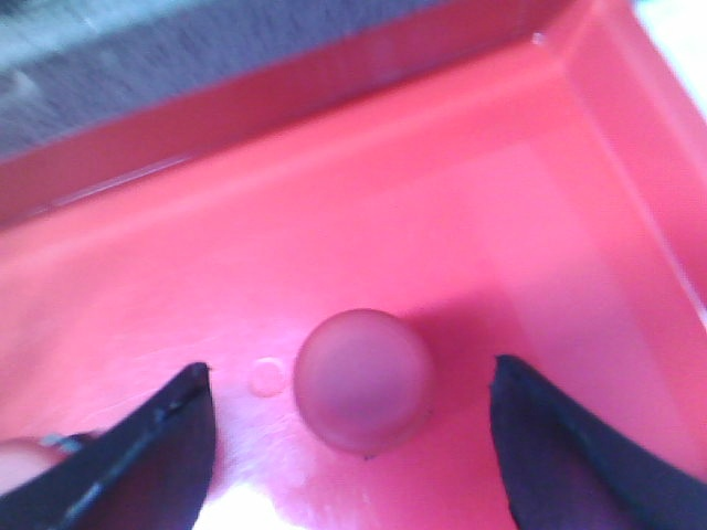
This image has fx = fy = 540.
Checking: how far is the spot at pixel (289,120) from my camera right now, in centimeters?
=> Around 25.1 centimeters
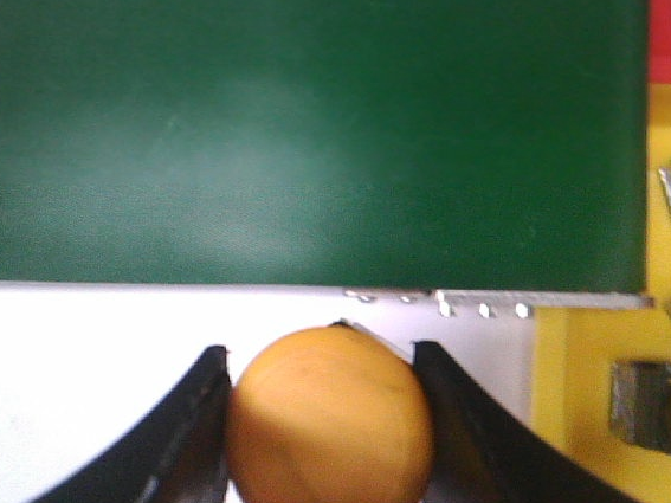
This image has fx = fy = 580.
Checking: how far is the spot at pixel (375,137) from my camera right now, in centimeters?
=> Around 22.2 centimeters
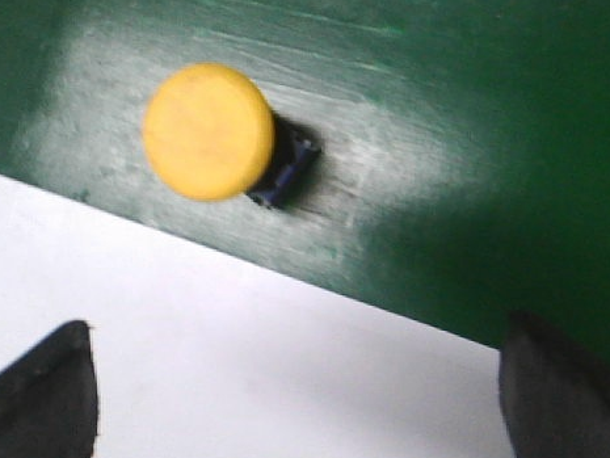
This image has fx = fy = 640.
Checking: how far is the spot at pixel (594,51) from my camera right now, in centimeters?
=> Around 23.3 centimeters
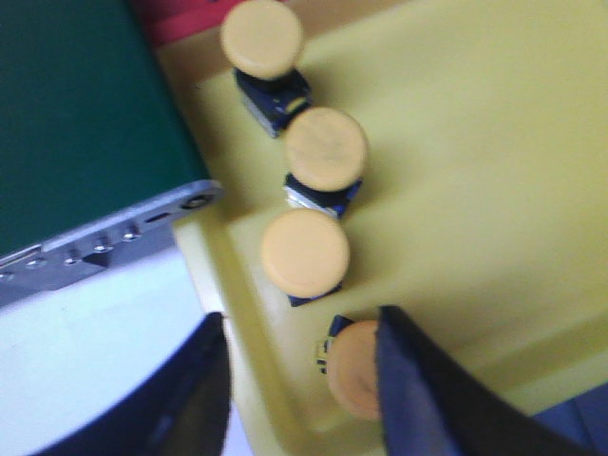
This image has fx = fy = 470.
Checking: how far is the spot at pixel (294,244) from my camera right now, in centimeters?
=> Around 19.9 centimeters
